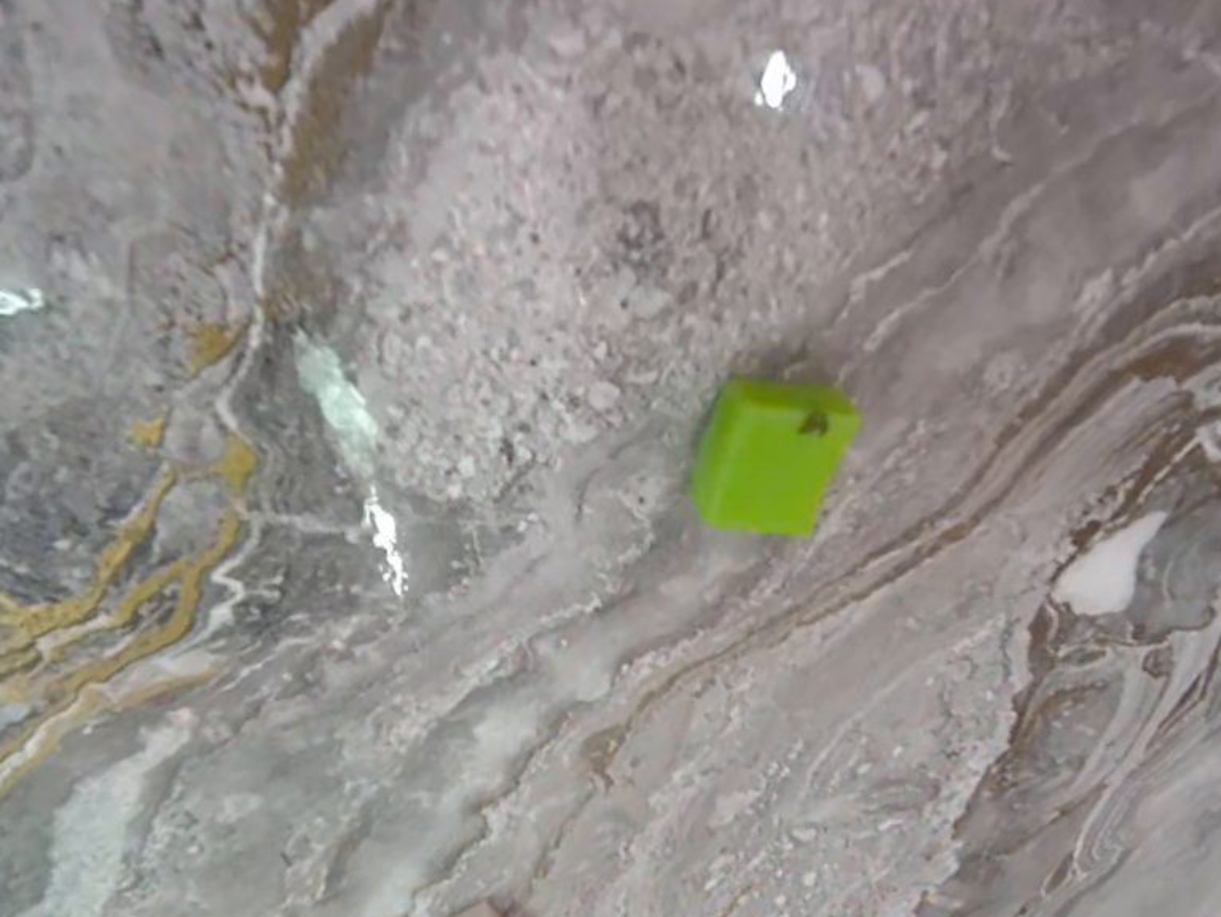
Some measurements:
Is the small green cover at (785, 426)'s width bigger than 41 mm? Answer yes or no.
no
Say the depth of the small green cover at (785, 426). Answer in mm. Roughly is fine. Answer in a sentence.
It's about 135 mm away.
